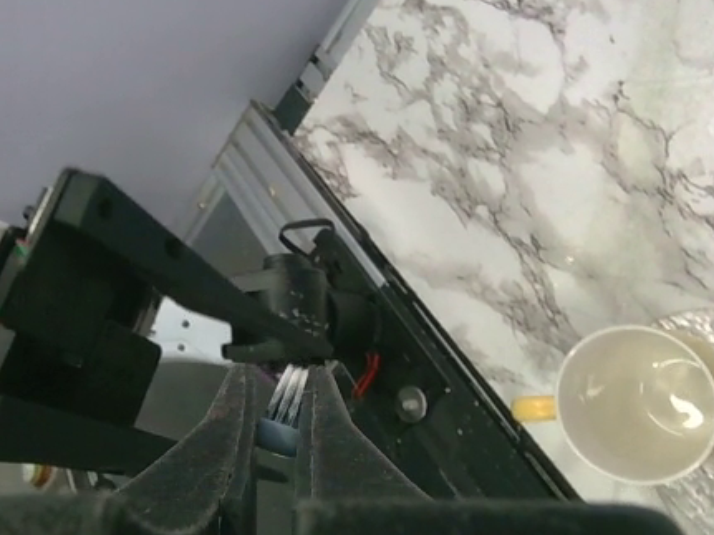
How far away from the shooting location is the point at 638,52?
0.457m

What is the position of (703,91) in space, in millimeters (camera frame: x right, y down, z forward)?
(219, -111, 428)

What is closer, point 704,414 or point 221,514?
point 221,514

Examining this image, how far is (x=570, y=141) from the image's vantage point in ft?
1.584

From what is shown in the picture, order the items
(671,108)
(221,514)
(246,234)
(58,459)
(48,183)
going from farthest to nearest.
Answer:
(246,234)
(48,183)
(671,108)
(58,459)
(221,514)

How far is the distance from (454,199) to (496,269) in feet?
0.230

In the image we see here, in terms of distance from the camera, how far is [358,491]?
7.7 centimetres

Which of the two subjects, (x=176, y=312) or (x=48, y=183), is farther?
(x=48, y=183)

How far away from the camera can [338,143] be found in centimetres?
63.4

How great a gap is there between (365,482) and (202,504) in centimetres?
2.0

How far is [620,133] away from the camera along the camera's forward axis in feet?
1.507

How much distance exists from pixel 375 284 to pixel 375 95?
6.93 inches

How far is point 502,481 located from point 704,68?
314mm

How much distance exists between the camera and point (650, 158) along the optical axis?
445 millimetres

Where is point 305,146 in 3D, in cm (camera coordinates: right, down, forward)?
(-5.3, -12.2, 66.4)

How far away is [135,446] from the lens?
0.772 ft

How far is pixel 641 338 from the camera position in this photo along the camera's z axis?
1.162 ft

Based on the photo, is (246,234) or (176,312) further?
(246,234)

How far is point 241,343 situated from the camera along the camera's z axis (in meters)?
0.460

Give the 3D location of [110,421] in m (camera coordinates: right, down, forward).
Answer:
(-0.099, 0.062, 0.252)

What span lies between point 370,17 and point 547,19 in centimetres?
18.4

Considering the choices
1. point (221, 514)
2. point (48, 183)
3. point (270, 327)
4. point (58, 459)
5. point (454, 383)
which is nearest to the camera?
point (221, 514)

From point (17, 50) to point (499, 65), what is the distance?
0.402 meters
